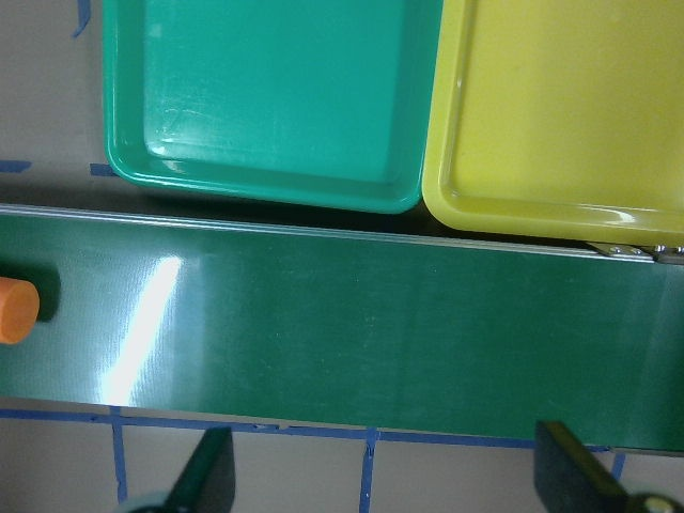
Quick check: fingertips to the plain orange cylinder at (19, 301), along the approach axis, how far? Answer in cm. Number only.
18.3

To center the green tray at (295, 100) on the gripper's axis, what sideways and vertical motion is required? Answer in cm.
5.1 left, 15.3 up

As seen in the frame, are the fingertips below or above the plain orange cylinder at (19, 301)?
below

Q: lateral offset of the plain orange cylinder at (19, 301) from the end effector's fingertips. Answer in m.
0.237 left

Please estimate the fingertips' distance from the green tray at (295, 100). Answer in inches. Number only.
11.7

